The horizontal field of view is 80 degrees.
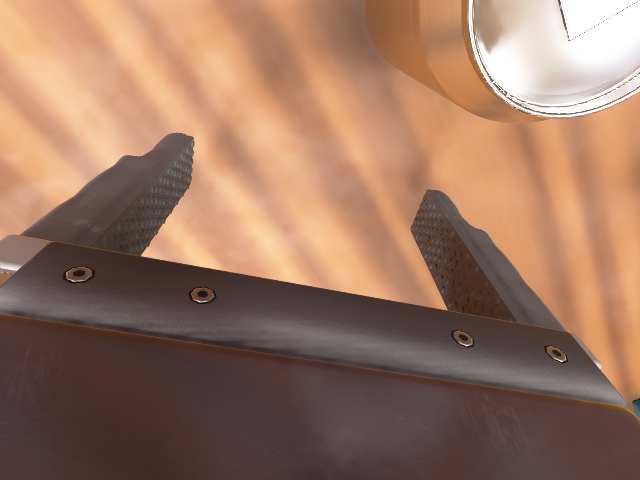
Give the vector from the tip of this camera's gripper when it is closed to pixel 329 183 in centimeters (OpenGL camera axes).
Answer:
(1.0, 0.6, -2.9)

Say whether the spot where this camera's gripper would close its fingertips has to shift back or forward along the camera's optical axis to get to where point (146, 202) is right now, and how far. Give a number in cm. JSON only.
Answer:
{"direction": "back", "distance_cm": 6.2}

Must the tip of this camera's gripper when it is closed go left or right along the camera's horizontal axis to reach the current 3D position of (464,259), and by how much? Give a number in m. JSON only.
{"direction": "right", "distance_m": 0.057}

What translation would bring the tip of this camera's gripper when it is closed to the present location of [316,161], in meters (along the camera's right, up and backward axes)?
(0.003, 0.017, -0.022)

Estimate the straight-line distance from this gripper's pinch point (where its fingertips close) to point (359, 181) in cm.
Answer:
4.0

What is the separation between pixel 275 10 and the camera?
170 millimetres

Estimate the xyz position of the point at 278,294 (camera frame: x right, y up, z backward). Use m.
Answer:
(-0.008, -0.010, -0.073)

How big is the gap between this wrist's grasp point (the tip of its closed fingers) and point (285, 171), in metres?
0.030

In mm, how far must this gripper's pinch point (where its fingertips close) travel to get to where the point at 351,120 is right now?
43

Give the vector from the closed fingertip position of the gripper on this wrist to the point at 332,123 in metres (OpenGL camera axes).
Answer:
(0.011, 0.034, -0.012)

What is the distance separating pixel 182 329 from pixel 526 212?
0.221m

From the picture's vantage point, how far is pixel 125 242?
11.1cm

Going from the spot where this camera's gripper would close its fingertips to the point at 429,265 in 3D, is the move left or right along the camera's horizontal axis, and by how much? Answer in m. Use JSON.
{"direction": "right", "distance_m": 0.052}

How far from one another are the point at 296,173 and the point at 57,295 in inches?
6.23

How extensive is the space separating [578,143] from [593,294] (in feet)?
0.373

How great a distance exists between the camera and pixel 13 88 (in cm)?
18.4

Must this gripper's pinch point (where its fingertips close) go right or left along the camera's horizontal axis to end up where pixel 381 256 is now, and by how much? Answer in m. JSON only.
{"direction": "right", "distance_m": 0.043}

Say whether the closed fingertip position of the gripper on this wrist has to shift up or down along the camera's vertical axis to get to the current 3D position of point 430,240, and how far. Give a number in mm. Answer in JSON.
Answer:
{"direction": "down", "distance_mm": 26}

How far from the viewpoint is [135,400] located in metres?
0.048

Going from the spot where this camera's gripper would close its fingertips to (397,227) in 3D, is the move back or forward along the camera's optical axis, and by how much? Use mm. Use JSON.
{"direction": "forward", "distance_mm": 44}
